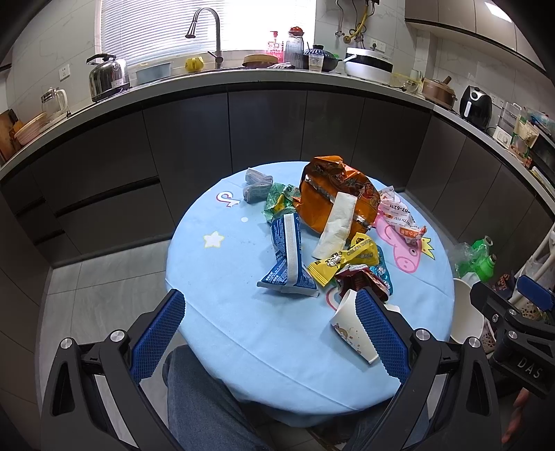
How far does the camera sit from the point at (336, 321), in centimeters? 23.5 cm
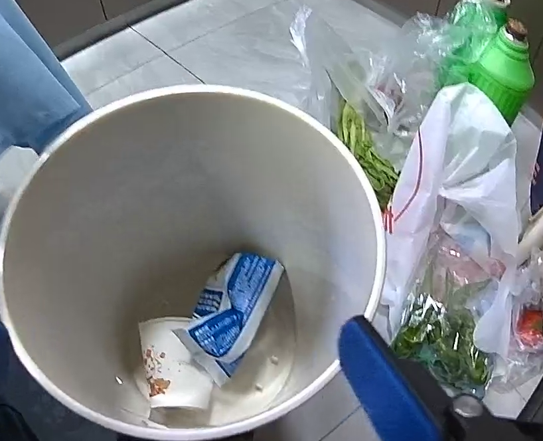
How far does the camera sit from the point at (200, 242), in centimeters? 35.9 cm
